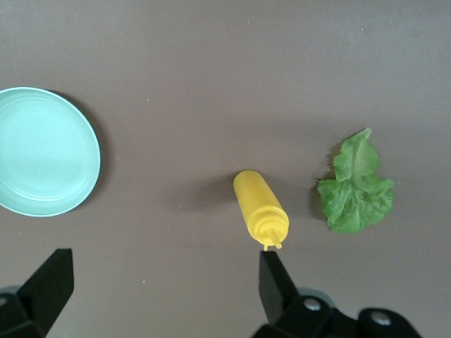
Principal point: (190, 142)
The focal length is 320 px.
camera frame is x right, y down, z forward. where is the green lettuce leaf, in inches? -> 10.2, 3.5, 19.3
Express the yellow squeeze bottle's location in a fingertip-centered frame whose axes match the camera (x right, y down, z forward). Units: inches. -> 3.7, 0.9, 7.5
